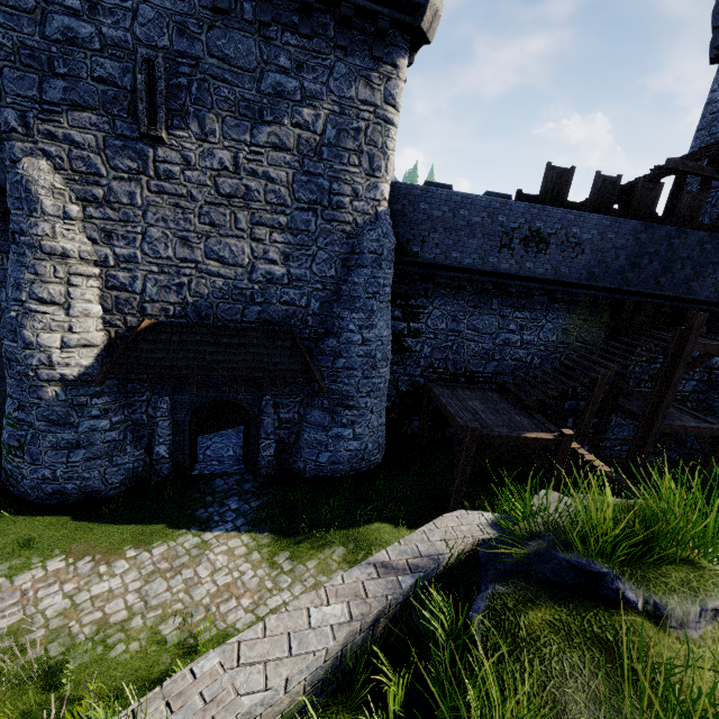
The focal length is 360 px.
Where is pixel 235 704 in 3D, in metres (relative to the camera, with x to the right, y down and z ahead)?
(-0.85, 2.38, 2.47)

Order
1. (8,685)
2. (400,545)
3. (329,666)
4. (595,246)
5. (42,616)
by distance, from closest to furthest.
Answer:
(329,666) → (400,545) → (8,685) → (42,616) → (595,246)

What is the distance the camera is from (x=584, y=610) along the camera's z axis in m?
2.86

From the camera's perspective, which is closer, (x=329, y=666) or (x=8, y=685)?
(x=329, y=666)

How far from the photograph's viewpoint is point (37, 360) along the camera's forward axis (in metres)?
9.48

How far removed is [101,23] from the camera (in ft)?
27.2

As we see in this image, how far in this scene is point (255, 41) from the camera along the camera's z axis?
9.16 m

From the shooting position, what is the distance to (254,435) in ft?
41.0

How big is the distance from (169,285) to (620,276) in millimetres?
16568

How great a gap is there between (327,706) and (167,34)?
12843 millimetres

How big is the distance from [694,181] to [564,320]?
1373 cm

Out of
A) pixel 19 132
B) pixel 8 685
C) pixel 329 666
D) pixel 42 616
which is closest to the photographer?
pixel 329 666

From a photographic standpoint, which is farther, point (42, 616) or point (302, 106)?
point (302, 106)

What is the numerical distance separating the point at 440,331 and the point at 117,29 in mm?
12936

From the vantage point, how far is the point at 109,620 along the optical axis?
7.47 meters

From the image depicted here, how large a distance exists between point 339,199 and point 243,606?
433 inches

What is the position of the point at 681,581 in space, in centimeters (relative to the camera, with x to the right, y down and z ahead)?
(257, 177, 288)

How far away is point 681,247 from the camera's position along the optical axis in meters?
14.4

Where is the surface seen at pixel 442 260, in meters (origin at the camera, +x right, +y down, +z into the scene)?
(3.11, -3.75, 13.55)

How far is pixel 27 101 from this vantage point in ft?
27.5

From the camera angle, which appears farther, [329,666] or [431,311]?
[431,311]

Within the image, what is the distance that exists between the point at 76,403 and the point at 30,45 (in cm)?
857

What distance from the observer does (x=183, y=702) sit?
96.4 inches
